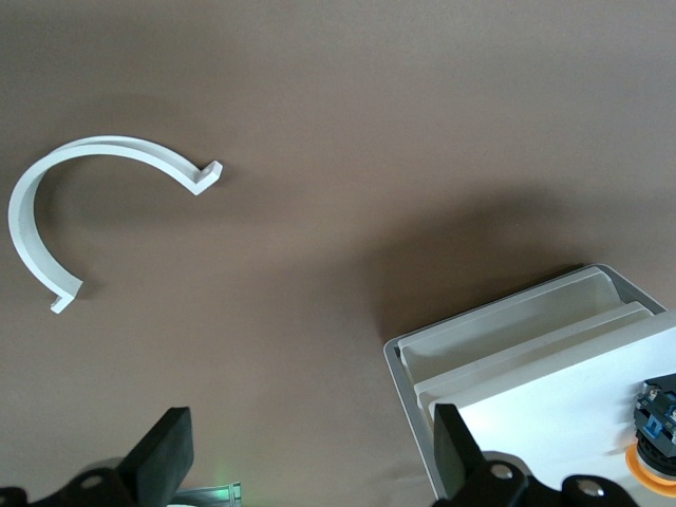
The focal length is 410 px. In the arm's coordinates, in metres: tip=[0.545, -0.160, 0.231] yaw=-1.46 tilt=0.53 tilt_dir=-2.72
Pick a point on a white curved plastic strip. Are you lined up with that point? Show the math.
White curved plastic strip: at (167, 161)
Where the gripper would land: (279, 181)
Error right in the image: about -0.084 m
Error up in the image: about 0.031 m
Image right, in the arm's axes = (cos(yaw), sin(yaw)) = (cos(-1.46), sin(-1.46)) = (0.111, -0.994)
Image up, in the arm's axes = (-sin(yaw), cos(yaw)) = (0.994, 0.111)
Move = error right * image right + error up * image up = -0.084 * (0.111, -0.994) + 0.031 * (0.994, 0.111) = (0.021, 0.087) m
New position = tip + move = (0.545, -0.160) + (0.021, 0.087) = (0.566, -0.073) m
Length of the move = sqrt(0.021^2 + 0.087^2) = 0.089 m
Lined up (within 0.02 m)? 0.089 >= 0.02, so no
